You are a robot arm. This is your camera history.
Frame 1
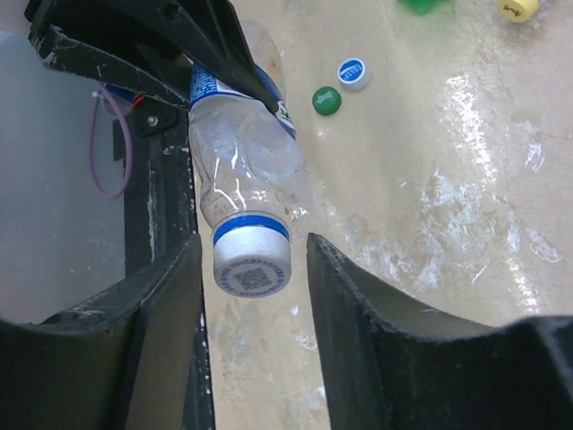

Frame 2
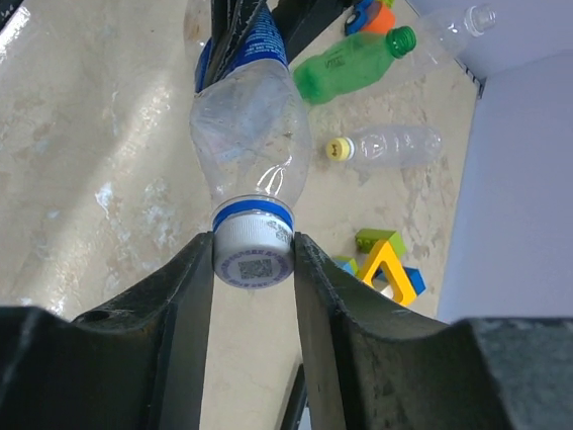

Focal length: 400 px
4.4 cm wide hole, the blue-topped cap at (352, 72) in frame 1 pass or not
yes
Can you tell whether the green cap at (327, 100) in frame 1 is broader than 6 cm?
no
